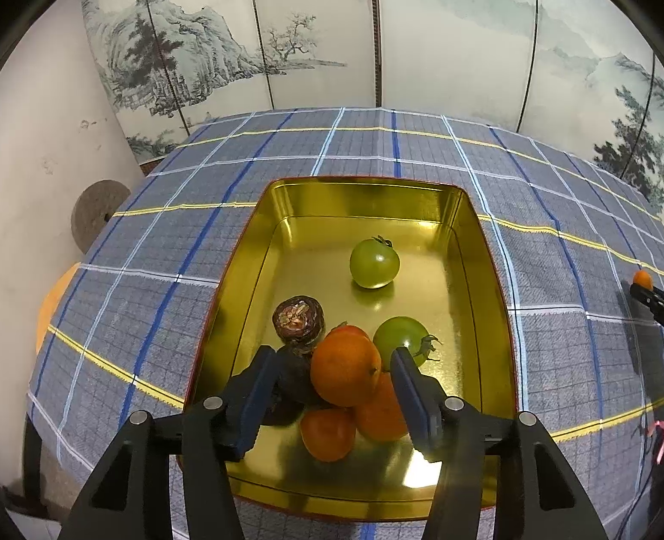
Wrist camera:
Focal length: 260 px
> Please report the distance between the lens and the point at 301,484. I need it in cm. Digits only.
12.1
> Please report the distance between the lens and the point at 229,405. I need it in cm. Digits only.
6.9
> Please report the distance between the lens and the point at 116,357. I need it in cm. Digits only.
17.7
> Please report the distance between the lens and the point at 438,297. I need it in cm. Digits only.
19.6
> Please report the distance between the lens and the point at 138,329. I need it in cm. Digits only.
19.5
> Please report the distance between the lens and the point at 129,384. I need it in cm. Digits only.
16.2
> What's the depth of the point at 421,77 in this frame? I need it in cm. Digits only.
61.4
